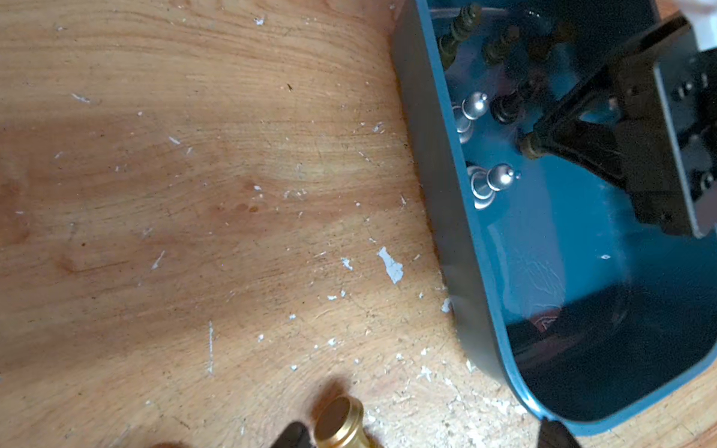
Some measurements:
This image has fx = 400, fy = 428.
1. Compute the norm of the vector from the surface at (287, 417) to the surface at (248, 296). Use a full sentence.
In the real scene, the surface at (287, 417) and the surface at (248, 296) are separated by 5.7 cm, point to point.
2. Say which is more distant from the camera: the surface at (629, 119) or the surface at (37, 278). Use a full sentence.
Of the surface at (629, 119) and the surface at (37, 278), the one sitting further away is the surface at (37, 278).
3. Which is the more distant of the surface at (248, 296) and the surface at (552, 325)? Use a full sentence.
Of the surface at (248, 296) and the surface at (552, 325), the more remote from the camera is the surface at (552, 325).
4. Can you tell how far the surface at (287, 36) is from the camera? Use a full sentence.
From the viewpoint of this photo, the surface at (287, 36) is 22.8 cm away.
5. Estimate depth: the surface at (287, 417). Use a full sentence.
By my estimate, the surface at (287, 417) is 20.3 cm from the camera.
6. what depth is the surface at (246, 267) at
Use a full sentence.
The distance between the lens and the surface at (246, 267) is 20.7 cm.
